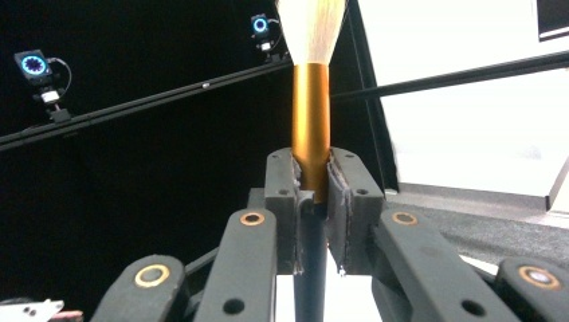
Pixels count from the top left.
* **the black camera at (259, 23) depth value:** 1333 millimetres.
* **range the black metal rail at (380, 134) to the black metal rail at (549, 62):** 1014 millimetres.
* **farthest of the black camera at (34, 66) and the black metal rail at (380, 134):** The black metal rail.
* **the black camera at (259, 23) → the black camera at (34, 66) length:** 861 millimetres.
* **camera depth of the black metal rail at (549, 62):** 730 millimetres.
